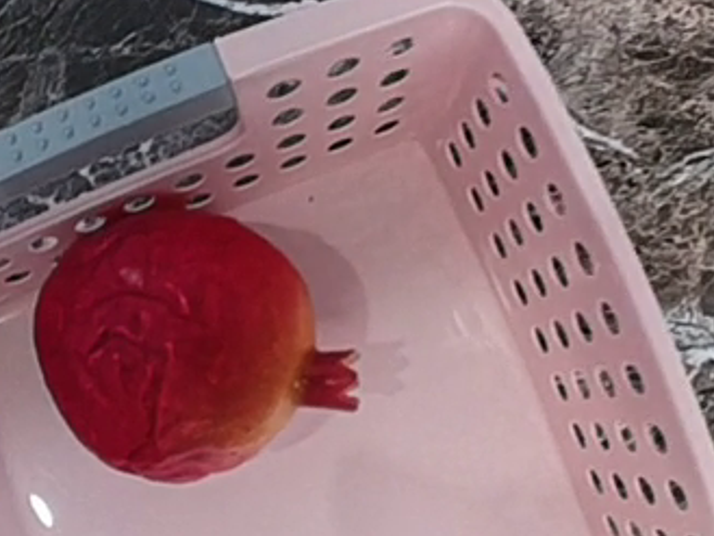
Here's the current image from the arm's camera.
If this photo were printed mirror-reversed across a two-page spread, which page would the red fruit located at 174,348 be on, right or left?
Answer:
right
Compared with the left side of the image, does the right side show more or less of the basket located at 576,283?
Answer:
more
